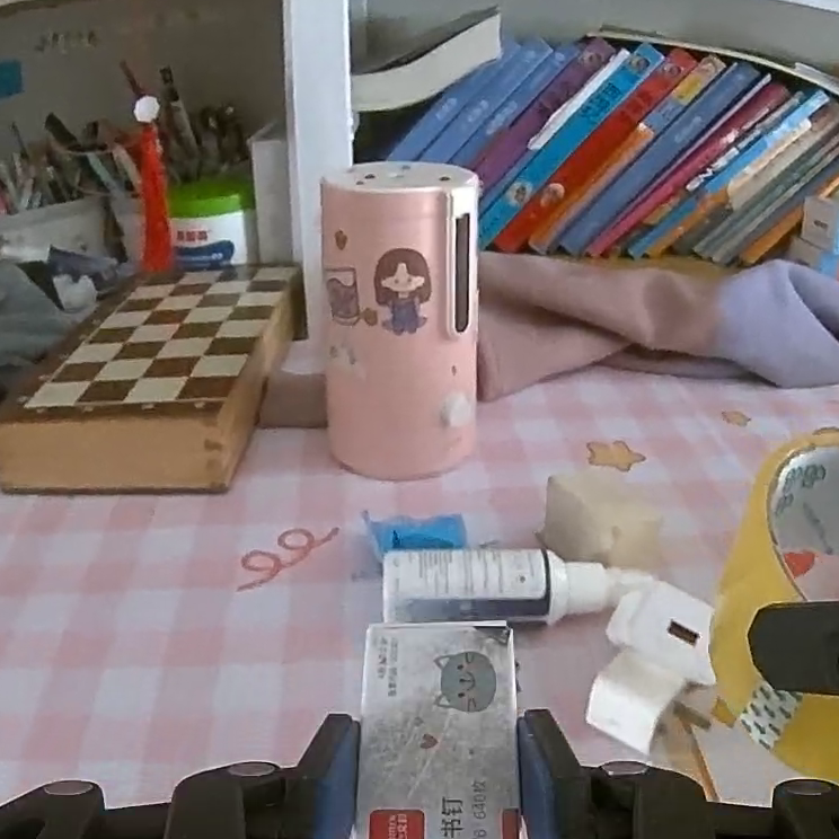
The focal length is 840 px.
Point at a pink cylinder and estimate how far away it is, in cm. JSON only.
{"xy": [400, 227], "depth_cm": 39.2}
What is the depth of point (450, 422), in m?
0.457
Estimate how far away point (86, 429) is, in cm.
43.2
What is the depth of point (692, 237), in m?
0.706
